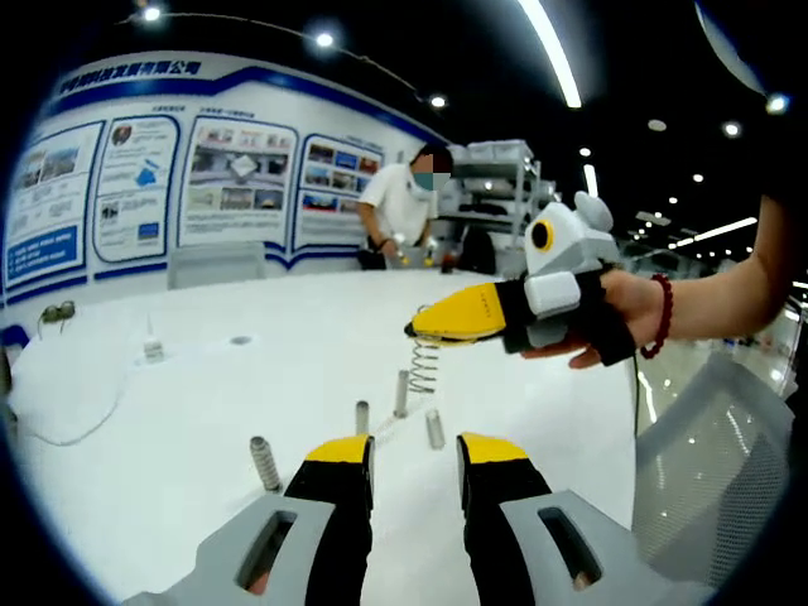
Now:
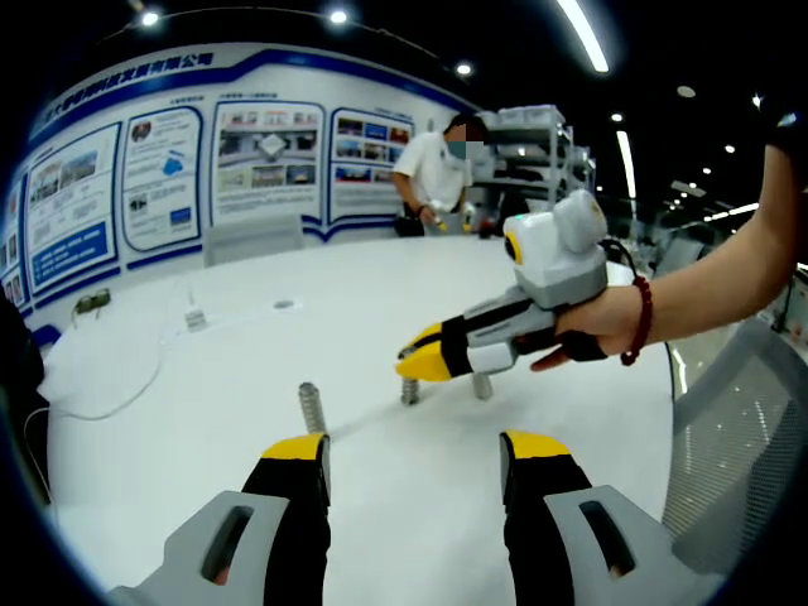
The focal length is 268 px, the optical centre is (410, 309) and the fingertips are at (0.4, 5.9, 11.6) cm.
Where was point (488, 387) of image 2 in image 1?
[439, 438]
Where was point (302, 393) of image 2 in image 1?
[253, 446]
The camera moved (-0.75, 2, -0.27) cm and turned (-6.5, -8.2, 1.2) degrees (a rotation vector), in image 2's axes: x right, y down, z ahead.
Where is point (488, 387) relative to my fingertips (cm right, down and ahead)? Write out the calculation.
Same point in image 1: (439, 438)
Lens distortion: too large to triangulate
Estimated depth ≈ 25.8 cm
Right of the camera ≈ 8.0 cm
Down from the camera ≈ 8.0 cm
Offset = (right, down, depth) - fingertips = (8.0, 8.0, 25.8) - (0.4, 5.9, 11.6) = (7.6, 2.1, 14.2) cm
Would the fingertips close on that exact spot? no
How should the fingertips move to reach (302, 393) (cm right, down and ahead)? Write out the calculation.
Same point in image 1: (253, 446)
Lens distortion: too large to triangulate
Estimated depth ≈ 17.0 cm
Right of the camera ≈ -7.5 cm
Down from the camera ≈ 5.8 cm
Offset = (right, down, depth) - fingertips = (-7.5, 5.8, 17.0) - (0.4, 5.9, 11.6) = (-7.9, -0.1, 5.4) cm
Would the fingertips close on that exact spot? no
